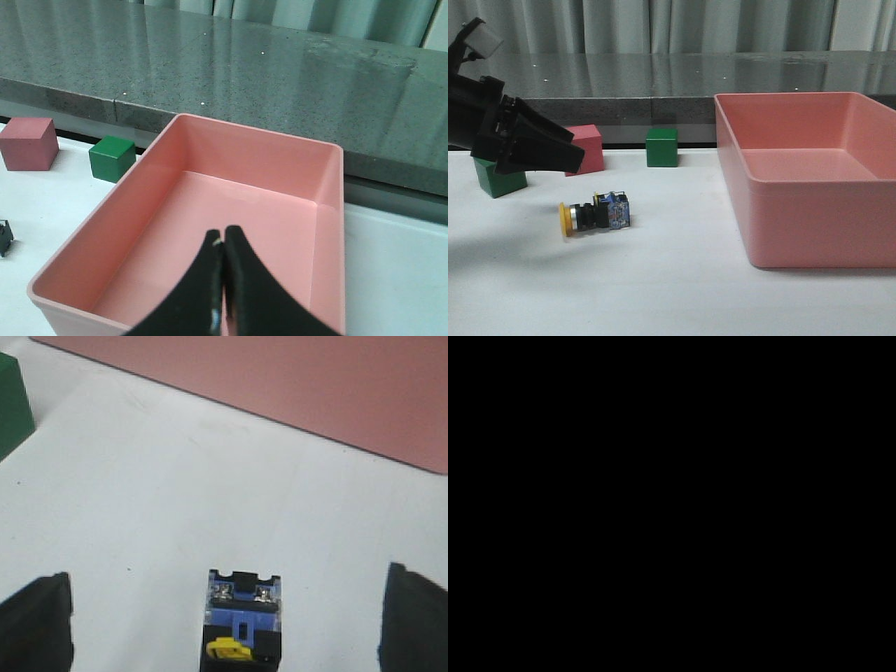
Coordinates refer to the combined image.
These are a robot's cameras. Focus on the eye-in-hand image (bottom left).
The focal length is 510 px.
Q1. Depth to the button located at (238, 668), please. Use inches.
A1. 7.2 inches.

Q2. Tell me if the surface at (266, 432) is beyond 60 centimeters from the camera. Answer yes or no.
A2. No.

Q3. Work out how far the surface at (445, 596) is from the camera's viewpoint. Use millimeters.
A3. 100 millimeters.

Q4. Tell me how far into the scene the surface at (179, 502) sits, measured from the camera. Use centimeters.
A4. 26.3 centimeters.

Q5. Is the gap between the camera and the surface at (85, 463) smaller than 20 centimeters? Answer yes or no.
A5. No.

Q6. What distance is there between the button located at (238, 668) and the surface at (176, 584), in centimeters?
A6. 6.0 centimeters.

